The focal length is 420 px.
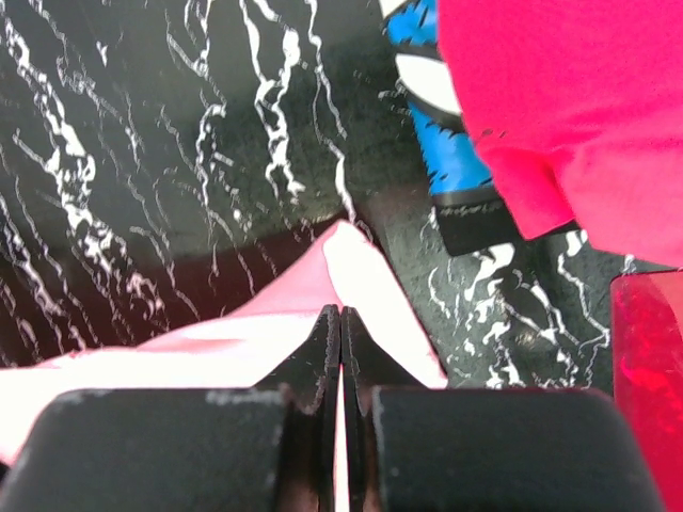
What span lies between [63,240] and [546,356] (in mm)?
440

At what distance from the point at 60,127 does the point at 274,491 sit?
1.401ft

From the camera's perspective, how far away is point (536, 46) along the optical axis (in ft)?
0.579

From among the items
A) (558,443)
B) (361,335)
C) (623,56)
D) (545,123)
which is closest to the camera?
(558,443)

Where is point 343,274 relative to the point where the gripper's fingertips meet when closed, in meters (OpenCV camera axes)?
(0.000, -0.009, 0.171)

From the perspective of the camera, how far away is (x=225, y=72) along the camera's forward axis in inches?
11.79

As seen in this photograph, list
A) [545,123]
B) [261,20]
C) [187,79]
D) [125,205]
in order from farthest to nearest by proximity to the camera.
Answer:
[125,205]
[187,79]
[261,20]
[545,123]

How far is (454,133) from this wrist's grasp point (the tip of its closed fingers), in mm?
143

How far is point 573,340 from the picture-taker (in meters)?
0.292

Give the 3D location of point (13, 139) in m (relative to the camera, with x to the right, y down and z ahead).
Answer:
(-0.304, -0.111, 0.378)

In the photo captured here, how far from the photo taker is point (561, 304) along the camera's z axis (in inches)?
11.25

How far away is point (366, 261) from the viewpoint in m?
0.315

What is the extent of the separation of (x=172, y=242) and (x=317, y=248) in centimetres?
13.6

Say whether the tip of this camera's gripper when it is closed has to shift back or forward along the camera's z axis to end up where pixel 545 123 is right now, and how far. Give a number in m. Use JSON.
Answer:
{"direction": "forward", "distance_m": 0.039}

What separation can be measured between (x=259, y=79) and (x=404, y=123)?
10.8 centimetres

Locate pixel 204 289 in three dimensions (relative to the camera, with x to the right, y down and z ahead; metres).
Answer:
(-0.126, 0.026, 0.371)

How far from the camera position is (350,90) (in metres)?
0.279

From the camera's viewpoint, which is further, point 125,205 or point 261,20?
point 125,205

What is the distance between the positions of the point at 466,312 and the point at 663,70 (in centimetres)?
18.6

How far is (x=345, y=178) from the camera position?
0.300 m

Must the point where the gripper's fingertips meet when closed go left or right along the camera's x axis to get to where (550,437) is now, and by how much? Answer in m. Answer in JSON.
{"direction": "right", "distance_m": 0.017}

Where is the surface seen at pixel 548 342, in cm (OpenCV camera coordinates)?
(14.5, 5.9, 29.8)

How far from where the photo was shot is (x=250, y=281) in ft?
1.161

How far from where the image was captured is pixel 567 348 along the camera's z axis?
0.967ft

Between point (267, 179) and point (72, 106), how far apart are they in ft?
0.610

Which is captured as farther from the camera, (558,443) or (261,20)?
(261,20)

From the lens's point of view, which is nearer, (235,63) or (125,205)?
(235,63)
